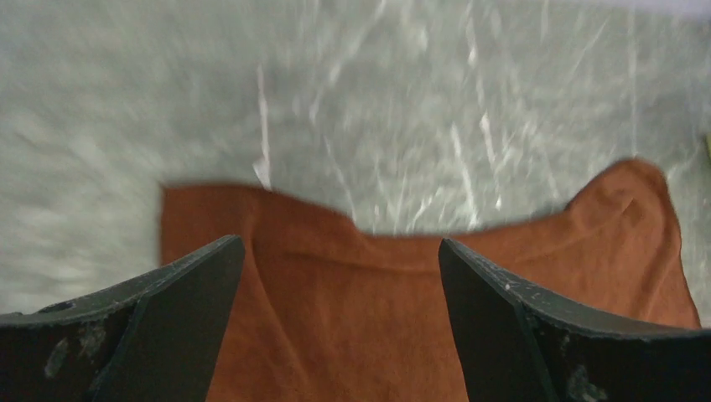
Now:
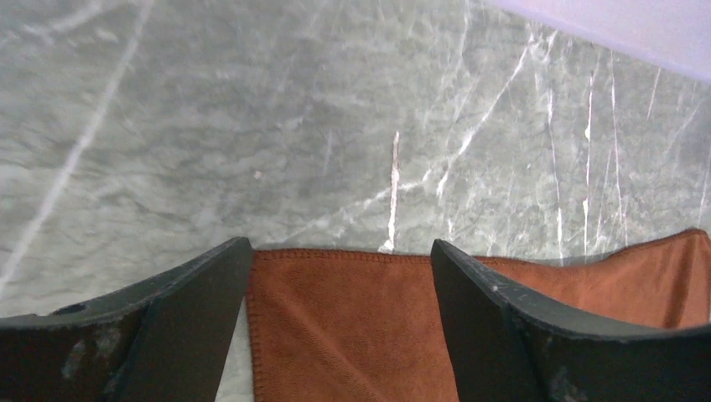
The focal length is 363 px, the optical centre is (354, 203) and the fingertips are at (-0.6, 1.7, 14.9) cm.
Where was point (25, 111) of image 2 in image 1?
out of view
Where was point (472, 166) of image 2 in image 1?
[344, 92]
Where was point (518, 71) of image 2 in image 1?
[382, 9]
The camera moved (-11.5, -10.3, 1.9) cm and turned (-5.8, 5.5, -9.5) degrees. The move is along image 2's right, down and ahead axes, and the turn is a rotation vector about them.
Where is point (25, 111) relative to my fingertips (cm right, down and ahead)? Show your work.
Same point in image 1: out of view, so can't triangulate
Estimated depth: about 17.2 cm
Right of the camera: about -15.8 cm
Down from the camera: about -4.4 cm
Offset = (right, down, depth) - fingertips = (-15.8, -4.4, 17.2) - (-0.6, 1.7, 14.9) = (-15.2, -6.1, 2.3) cm
Between the fingers? no
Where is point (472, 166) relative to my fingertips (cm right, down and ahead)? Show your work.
Same point in image 1: (344, 92)
Lens distortion: small
Without the rotation = (344, 92) rotated by (5.8, -5.5, 9.5) degrees = (330, 47)
Shift in x = 330 - 472 = -142 px
Pixels from centre = 330 - 354 = -24 px
Depth = (focal length * move right - pixels from centre * move ahead) / shift = (363 * (-11.5) - (-24) * 1.9) / (-142) = (-4174.5 - (-45.6)) / (-142) = -4128.9 / (-142) = 29.1 cm
Right of the camera = (x - centre x) * depth / focal length = (472 - 354) * 29.1 / 363 = 9.5 cm
Down from the camera = (y - centre y) * depth / focal length = (166 - 203) * 29.1 / 363 = -3.0 cm
Offset = (right, down, depth) - fingertips = (9.5, -3.0, 29.1) - (-0.6, 1.7, 14.9) = (10.1, -4.7, 14.2) cm
Between the fingers? no
